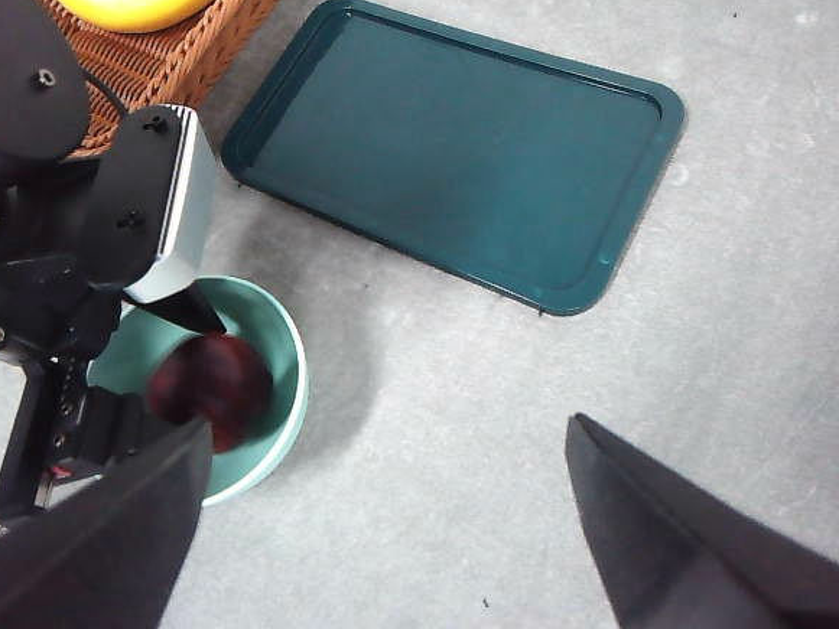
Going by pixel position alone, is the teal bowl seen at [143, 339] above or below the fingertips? above
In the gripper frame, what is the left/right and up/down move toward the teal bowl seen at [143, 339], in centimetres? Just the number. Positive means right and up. -13.7, -9.1
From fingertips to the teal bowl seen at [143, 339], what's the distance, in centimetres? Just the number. 27.9
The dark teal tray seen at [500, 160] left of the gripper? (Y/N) N
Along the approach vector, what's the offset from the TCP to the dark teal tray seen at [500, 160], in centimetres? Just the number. 29.9
